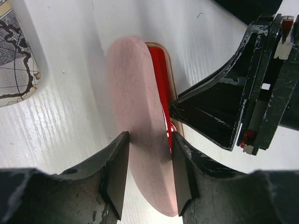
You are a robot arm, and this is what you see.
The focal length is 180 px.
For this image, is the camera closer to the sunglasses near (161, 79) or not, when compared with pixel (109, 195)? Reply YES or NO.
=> NO.
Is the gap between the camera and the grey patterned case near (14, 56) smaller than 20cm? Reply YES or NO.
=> YES.
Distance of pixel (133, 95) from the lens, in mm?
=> About 135mm.
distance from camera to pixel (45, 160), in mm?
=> About 179mm.
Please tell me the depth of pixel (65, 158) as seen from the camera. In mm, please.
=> About 185mm.
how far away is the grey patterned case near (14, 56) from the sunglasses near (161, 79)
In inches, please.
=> About 4.5in.
